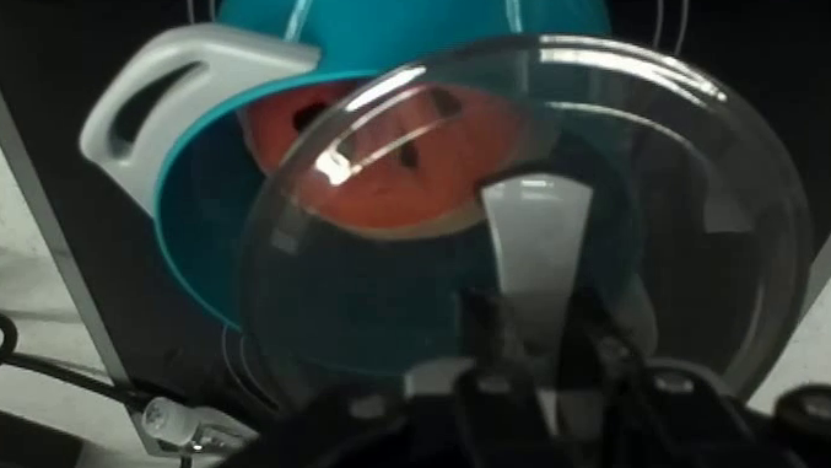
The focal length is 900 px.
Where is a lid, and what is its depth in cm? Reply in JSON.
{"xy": [545, 168], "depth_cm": 16.3}
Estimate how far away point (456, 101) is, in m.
0.16
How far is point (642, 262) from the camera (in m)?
0.18
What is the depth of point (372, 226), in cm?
17.2
